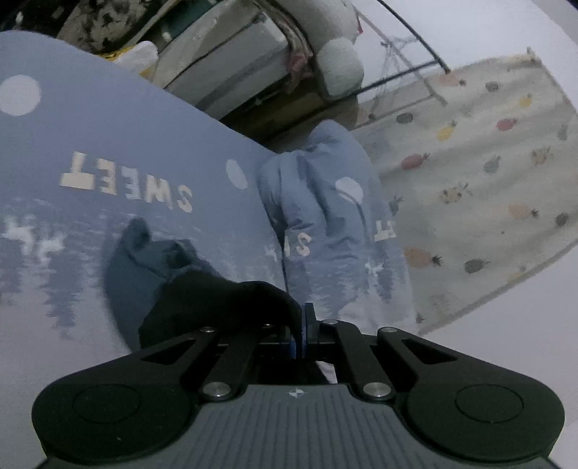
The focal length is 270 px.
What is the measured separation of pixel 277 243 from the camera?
71.2 cm

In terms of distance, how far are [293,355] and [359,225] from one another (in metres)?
0.604

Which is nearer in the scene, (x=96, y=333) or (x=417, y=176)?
(x=96, y=333)

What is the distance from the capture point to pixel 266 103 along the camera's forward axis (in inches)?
43.00

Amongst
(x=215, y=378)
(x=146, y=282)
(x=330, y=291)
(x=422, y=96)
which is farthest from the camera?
(x=422, y=96)

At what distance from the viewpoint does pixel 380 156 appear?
1.157 meters

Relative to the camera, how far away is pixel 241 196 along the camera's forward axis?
0.649 m

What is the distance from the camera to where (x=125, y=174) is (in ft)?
1.154

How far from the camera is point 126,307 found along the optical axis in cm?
27.2

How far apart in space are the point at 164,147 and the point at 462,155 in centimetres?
116.3

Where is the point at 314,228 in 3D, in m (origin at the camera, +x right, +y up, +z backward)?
(0.045, 0.037, -0.667)

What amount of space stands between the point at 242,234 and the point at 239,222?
29mm

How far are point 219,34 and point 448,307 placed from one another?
54.55 inches

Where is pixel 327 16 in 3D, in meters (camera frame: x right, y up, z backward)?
(0.109, 0.806, -0.693)

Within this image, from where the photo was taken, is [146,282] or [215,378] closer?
[215,378]

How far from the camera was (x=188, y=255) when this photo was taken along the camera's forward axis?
0.395 meters

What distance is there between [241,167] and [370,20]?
132.6cm

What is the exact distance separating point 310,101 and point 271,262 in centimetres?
82.8

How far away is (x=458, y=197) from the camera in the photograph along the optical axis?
3.338 ft

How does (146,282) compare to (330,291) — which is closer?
(146,282)

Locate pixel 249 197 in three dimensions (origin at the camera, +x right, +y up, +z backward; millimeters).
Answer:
(-119, 118, -677)

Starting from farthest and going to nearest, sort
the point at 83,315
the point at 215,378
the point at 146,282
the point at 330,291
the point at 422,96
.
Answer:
the point at 422,96 → the point at 330,291 → the point at 146,282 → the point at 83,315 → the point at 215,378

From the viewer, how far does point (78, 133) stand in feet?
0.911
